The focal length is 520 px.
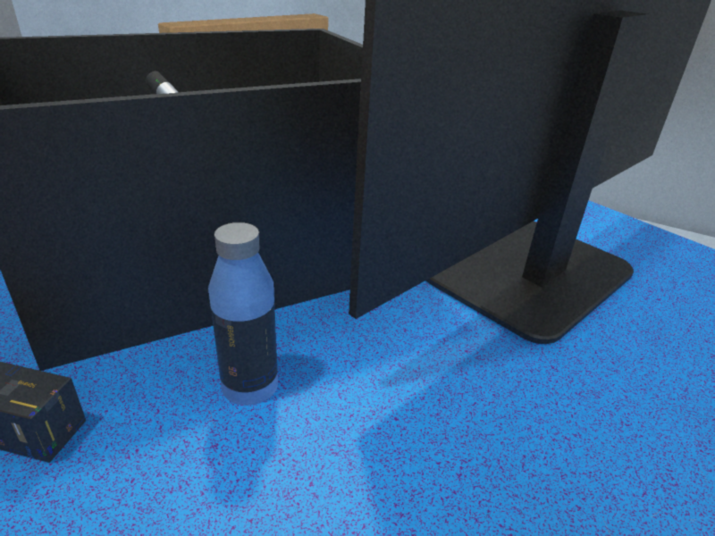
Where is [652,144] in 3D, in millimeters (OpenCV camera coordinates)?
(406, -170, 713)

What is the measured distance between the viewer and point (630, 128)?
624mm

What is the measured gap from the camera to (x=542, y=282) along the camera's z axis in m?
0.567

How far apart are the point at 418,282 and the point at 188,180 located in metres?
0.206

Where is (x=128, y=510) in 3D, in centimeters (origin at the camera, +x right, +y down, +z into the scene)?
(-15.2, 16.1, 34.3)

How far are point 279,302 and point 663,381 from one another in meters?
0.368

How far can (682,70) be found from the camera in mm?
664

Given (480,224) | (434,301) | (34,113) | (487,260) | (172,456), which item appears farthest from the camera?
(487,260)

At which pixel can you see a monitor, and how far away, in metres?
[505,147], 0.436 metres

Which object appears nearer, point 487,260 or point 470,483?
point 470,483

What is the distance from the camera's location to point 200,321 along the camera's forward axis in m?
0.494

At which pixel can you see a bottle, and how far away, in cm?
(243,316), 37.3 cm

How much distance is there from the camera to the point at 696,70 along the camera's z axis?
2.375 m

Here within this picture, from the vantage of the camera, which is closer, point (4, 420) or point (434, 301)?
point (4, 420)

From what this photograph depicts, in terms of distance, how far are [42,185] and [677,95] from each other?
9.252 feet

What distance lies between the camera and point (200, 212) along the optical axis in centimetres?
43.7

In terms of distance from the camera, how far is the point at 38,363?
1.437 ft

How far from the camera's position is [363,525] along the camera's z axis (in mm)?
342

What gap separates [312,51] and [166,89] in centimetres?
21.4
